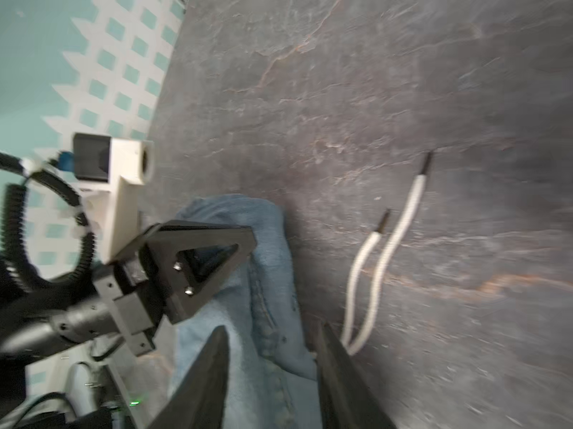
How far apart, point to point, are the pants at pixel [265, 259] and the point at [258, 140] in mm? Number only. 170
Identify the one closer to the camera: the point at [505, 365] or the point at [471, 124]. point at [505, 365]
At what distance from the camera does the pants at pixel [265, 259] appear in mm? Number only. 220
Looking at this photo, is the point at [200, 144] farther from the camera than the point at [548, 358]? yes
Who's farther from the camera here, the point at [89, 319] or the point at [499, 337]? point at [499, 337]
